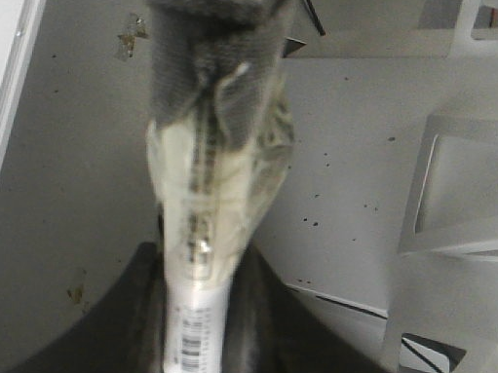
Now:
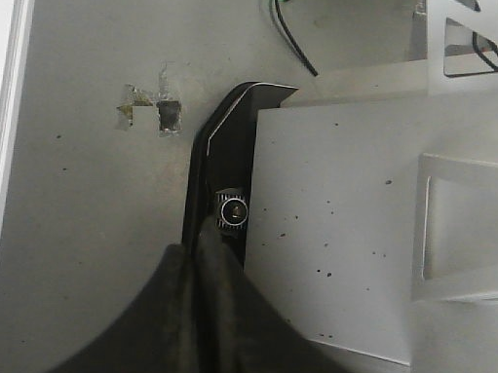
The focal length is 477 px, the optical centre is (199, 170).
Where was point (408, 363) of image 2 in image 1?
[385, 311]
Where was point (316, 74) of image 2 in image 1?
[323, 33]
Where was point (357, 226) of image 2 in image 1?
[352, 179]
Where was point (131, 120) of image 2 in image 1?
[130, 51]
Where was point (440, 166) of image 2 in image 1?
[452, 123]
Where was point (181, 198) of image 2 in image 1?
hidden
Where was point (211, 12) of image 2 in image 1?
out of view
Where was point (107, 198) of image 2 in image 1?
[97, 127]
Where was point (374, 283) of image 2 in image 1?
[362, 235]
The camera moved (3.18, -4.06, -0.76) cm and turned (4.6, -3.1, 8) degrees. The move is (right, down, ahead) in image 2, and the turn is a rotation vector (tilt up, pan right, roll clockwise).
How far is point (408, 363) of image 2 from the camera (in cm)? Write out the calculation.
Same point in image 1: (385, 311)
Lens distortion: small
With the camera's turn undone = (385, 311) rotated by (-4.6, 3.1, -8) degrees = (442, 327)
Shift in y = 327 - 363 = -36 px
Pixels from centre = 327 - 170 = 157 px
Depth = (focal length × move down - pixels from centre × move ahead) / shift = (477 × (-4.06) - 157 × (-0.76)) / (-36) = (-1936.62 - (-119.32)) / (-36) = -1817.3 / (-36) = 50.5 cm
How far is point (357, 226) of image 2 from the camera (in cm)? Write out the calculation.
Same point in image 1: (352, 179)
Lens distortion: small
With the camera's turn undone = (352, 179) rotated by (-4.6, 3.1, -8) degrees = (384, 194)
Shift in y = 194 - 226 = -32 px
Pixels from centre = 194 - 170 = 24 px
Depth = (focal length × move down - pixels from centre × move ahead) / shift = (477 × (-4.06) - 24 × (-0.76)) / (-32) = (-1936.62 - (-18.24)) / (-32) = -1918.38 / (-32) = 59.9 cm
